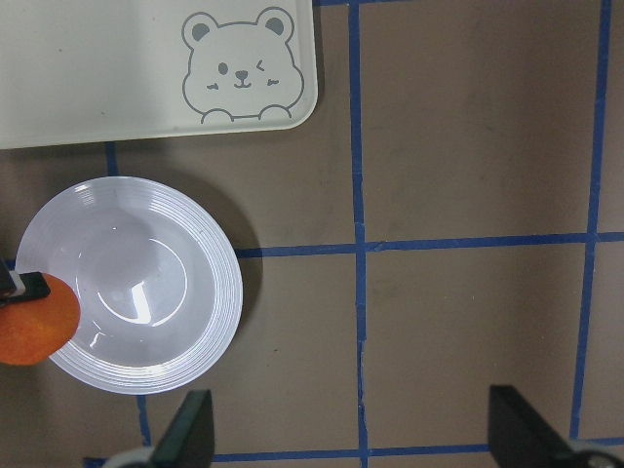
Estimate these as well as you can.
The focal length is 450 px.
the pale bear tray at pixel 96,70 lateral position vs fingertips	8.7 inches to the left
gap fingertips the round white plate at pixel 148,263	14.1 inches
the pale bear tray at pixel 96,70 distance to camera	16.9 inches
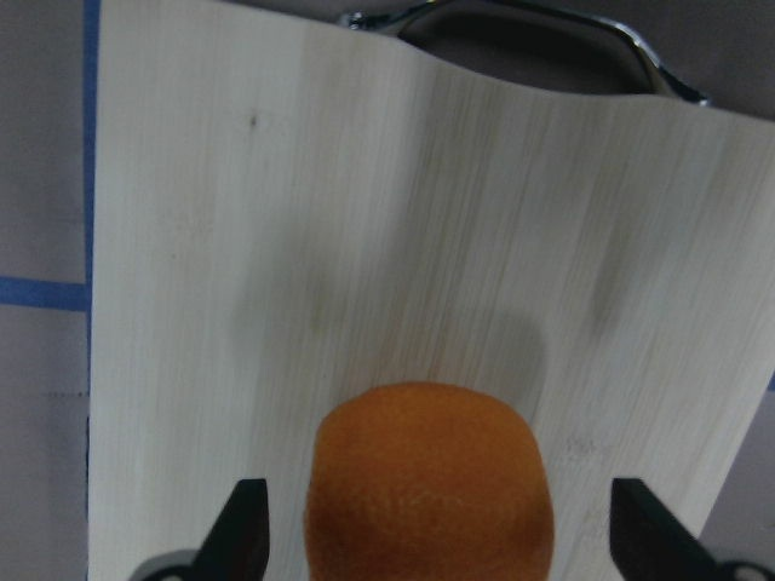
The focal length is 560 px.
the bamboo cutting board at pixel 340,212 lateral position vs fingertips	1.1 inches to the left
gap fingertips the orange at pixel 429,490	1.1 inches
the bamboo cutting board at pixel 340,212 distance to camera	6.3 inches
